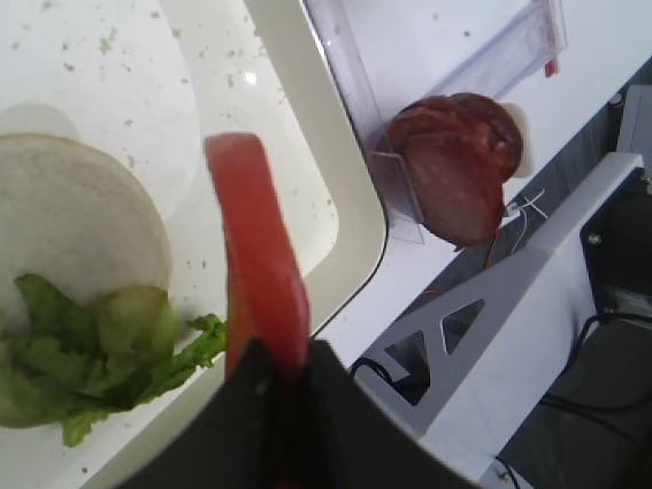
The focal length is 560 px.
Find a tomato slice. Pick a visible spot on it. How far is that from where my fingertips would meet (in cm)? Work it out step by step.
Where the fingertips would meet: pixel (290, 379), depth: about 12.1 cm
Tomato slice: pixel (267, 296), depth: about 10.9 cm
Ahead = object depth - fingertip depth = 10.9 - 12.1 = -1.2 cm
Right of the fingertips: about -0.5 cm
Down from the fingertips: about -1.9 cm
Straight-line distance = sqrt(ahead^2 + right^2 + down^2) = sqrt((-1.2)^2 + (-0.5)^2 + (-1.9)^2) = 2.3 cm
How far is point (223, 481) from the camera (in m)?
0.067
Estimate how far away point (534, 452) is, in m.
1.994
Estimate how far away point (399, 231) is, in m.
0.286
